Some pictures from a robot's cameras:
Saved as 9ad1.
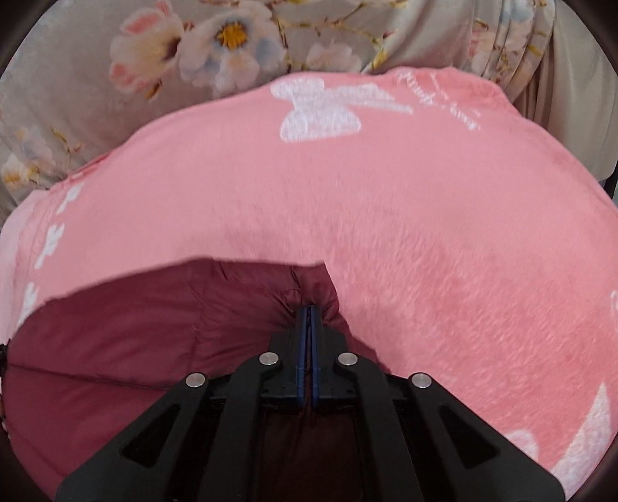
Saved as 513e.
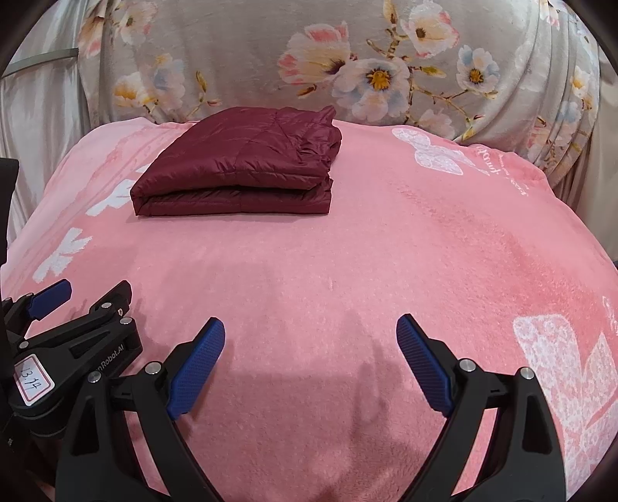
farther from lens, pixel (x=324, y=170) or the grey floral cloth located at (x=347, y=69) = grey floral cloth located at (x=347, y=69)
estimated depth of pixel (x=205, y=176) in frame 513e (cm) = 22.0
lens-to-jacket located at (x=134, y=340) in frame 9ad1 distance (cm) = 12.9
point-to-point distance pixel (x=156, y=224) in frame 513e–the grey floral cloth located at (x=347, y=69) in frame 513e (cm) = 55.9
